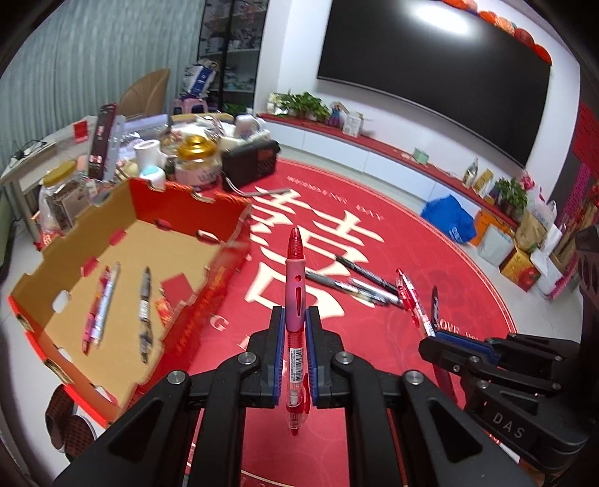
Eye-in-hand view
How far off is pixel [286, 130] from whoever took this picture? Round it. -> 1.77 m
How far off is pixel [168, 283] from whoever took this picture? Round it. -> 0.26 m
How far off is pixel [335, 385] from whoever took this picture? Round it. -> 0.07 m
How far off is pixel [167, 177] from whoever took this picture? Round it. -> 0.47 m
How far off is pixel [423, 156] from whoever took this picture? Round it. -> 1.42 m
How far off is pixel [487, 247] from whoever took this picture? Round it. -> 1.21 m
